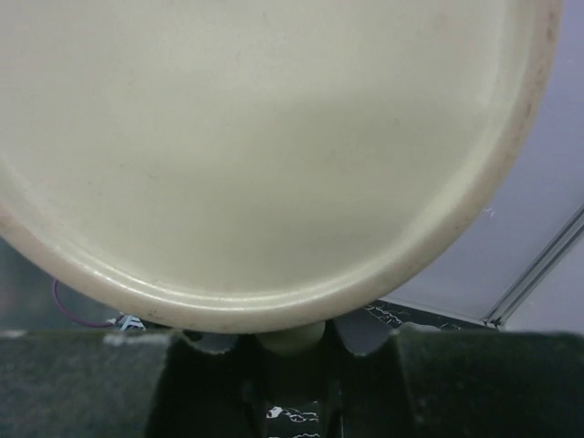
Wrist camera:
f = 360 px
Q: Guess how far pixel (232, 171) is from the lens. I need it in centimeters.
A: 7.5 centimeters
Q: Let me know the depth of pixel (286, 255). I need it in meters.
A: 0.077 meters
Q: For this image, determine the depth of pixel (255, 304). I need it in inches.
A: 3.0 inches
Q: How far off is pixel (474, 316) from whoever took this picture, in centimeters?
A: 92.4 centimeters
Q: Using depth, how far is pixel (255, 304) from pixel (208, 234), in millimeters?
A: 18 millimeters
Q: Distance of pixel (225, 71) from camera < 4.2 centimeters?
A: No
